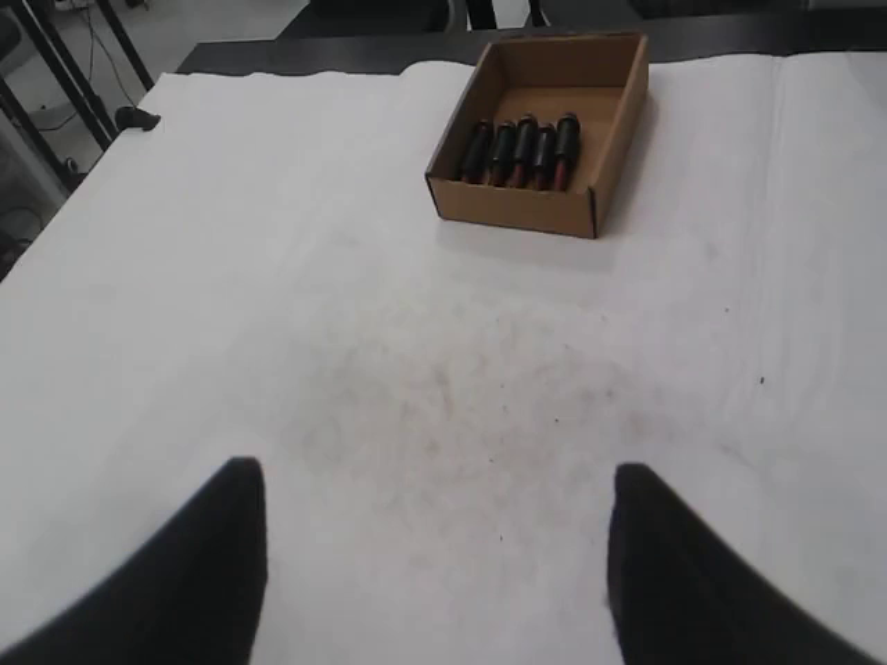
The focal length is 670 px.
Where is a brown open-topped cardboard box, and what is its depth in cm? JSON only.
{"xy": [506, 202], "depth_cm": 46.6}
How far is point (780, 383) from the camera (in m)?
0.348
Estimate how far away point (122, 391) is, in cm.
49.2
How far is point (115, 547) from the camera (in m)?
0.409
